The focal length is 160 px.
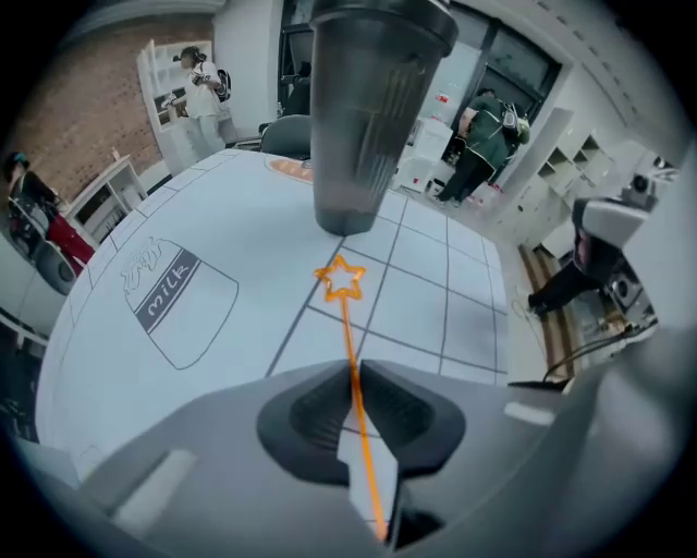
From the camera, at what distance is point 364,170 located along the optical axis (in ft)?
0.36

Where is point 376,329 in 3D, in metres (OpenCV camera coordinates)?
(0.018, 0.040, 0.125)

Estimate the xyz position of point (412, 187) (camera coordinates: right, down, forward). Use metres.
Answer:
(0.793, -1.215, 1.957)

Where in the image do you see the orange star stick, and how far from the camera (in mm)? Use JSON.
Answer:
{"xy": [346, 279], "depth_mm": 144}

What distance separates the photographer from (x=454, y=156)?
5.439ft

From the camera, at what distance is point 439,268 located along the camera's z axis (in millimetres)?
169

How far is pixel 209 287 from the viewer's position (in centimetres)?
11.8

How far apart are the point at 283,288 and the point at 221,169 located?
288 mm

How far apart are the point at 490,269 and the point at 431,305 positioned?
0.422ft

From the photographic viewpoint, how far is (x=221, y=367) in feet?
0.30

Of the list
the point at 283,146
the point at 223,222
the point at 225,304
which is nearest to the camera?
the point at 225,304

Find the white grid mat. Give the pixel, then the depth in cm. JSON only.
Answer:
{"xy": [436, 293], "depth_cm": 15.2}

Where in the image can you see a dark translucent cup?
[364, 109]

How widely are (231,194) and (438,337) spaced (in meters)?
0.30

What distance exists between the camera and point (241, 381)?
89mm

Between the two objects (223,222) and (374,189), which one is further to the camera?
(223,222)

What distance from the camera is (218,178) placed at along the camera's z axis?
20.1cm

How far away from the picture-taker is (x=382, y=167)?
111 mm

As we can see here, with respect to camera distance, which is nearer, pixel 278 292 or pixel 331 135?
pixel 331 135

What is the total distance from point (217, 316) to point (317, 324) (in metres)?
0.08
